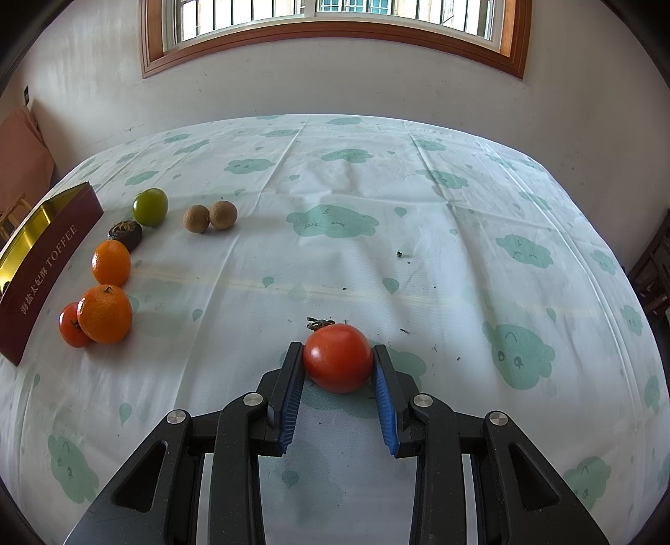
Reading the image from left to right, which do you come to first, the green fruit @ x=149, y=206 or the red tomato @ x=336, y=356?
The green fruit
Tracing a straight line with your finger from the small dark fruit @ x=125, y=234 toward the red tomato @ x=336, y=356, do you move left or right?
Right
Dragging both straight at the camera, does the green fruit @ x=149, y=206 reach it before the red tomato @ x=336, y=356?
No
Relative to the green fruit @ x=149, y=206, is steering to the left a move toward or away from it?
Toward
